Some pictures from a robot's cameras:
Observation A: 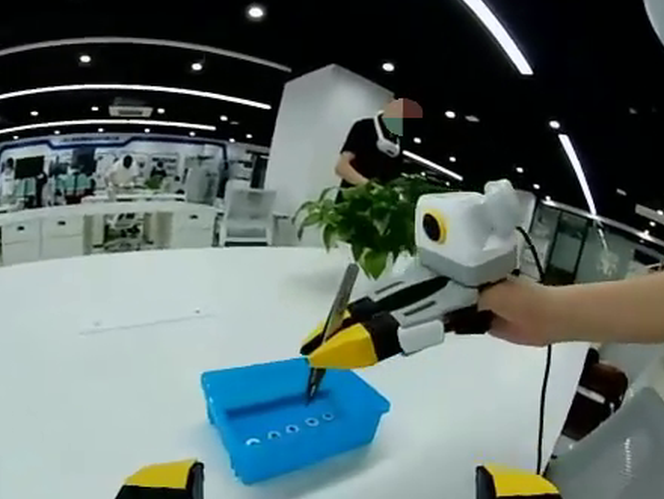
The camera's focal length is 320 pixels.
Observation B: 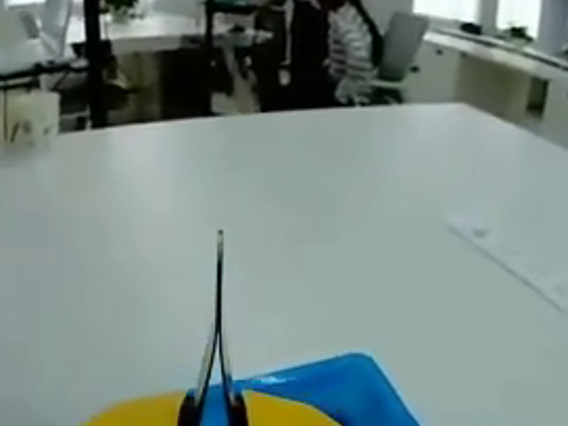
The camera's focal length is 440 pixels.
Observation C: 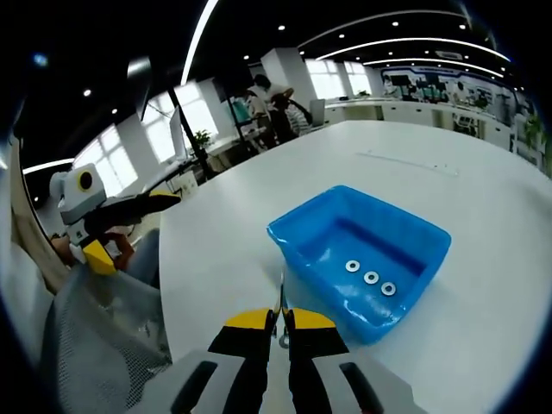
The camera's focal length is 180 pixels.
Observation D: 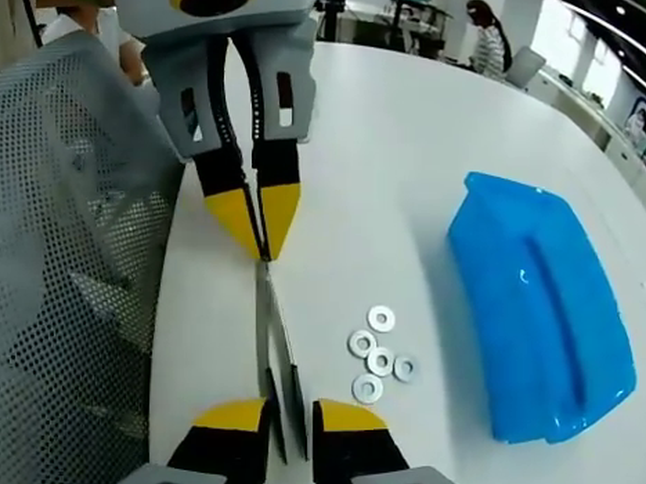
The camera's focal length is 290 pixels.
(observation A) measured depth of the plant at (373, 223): 733 mm
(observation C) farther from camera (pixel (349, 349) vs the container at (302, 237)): the container at (302, 237)
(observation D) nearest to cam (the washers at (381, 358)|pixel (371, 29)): the washers at (381, 358)
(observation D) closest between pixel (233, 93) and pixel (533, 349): pixel (533, 349)
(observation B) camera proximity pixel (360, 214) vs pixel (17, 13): pixel (360, 214)
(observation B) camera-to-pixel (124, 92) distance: 2650 mm
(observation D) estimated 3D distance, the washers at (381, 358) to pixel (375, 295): 39 mm
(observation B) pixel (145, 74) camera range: 2726 mm
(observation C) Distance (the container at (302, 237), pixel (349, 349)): 149 mm
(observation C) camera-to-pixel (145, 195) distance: 201 mm
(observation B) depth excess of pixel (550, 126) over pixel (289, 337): 1939 mm
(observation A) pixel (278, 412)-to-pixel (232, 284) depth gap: 434 mm
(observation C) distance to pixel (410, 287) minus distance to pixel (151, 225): -2650 mm
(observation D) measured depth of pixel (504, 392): 122 mm
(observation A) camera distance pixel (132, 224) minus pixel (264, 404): 3532 mm
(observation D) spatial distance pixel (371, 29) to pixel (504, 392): 2742 mm
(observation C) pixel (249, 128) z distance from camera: 2063 mm
